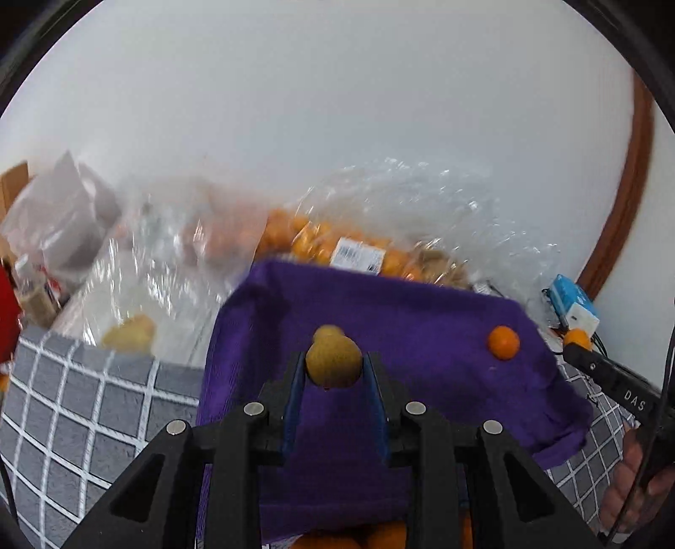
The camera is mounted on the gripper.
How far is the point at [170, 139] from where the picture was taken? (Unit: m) 0.290 m
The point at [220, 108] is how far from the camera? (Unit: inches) 10.8 in
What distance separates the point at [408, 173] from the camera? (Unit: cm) 29.9 cm
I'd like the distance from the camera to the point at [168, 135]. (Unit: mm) 285 mm
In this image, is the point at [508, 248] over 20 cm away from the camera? yes
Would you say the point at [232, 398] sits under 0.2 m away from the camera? yes
